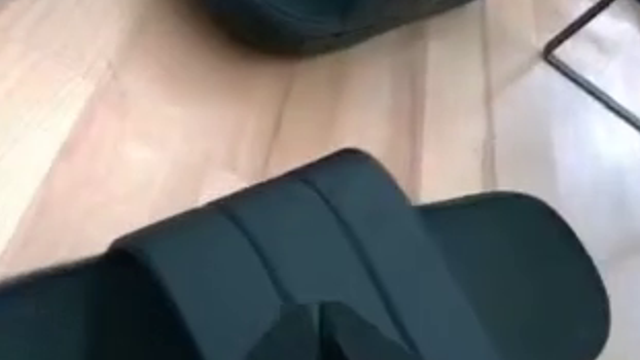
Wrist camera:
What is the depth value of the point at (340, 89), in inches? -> 11.8
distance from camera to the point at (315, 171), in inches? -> 6.8
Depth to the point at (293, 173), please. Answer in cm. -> 17.1
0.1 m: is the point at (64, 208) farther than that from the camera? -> Yes.
